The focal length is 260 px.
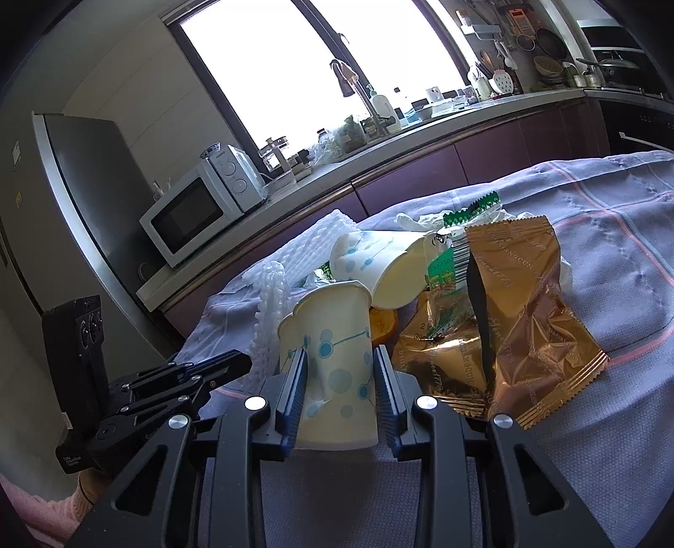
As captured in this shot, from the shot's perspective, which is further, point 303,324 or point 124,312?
point 124,312

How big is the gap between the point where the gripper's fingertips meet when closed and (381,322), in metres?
0.06

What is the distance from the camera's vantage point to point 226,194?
0.75 metres

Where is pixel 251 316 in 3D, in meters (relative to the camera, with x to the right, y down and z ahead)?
(-0.112, 0.031, 0.321)

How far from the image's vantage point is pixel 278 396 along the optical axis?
0.08 m

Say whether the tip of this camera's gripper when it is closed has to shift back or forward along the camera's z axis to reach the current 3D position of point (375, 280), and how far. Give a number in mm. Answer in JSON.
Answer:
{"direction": "forward", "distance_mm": 28}

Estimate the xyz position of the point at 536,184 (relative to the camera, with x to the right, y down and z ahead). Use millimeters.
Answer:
(238, -130, 222)

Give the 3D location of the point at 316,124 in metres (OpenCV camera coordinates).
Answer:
(-0.104, -0.806, 1.049)

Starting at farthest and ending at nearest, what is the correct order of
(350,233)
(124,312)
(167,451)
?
(124,312), (350,233), (167,451)

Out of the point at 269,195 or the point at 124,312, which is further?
the point at 269,195

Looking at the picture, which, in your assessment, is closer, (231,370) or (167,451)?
(167,451)

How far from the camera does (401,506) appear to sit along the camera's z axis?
8.8 cm

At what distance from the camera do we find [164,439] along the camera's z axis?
54 millimetres

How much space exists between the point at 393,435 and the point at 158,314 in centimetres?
92.5

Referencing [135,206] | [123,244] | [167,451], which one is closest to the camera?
[167,451]

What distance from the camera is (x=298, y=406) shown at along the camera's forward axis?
8.8 cm

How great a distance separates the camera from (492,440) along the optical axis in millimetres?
57

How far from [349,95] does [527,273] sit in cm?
97.3

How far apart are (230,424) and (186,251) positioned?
940 mm

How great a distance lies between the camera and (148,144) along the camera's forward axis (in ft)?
2.88

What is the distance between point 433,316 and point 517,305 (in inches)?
2.42

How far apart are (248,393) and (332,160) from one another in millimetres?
1050

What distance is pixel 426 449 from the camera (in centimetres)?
6.2

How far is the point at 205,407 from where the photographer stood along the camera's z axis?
216mm

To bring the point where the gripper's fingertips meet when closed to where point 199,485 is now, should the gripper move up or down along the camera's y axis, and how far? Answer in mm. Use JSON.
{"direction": "down", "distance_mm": 22}

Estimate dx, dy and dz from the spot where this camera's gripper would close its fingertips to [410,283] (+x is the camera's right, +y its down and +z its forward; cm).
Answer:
(4.6, -4.2, 3.3)

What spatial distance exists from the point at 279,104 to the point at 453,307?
1.36 m
